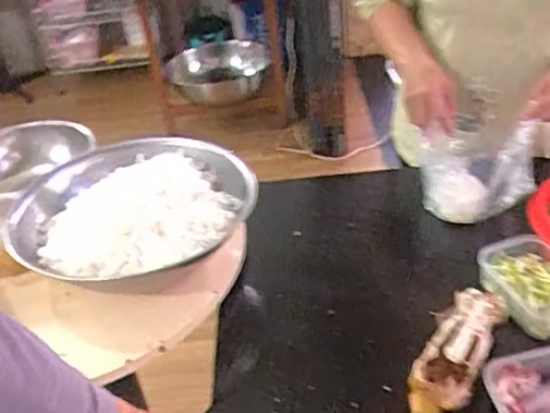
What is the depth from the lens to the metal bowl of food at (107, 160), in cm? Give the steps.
Edge pixels: (7, 251), (237, 156)
True span across the view ~ 39.3 cm
Span in the image = sqrt((237 - 7)**2 + (251 - 156)**2) = 249 px
Focal length ~ 620 px
Depth = focal length * true span / span in the image = 620 * 39.3 / 249 = 97.9 cm
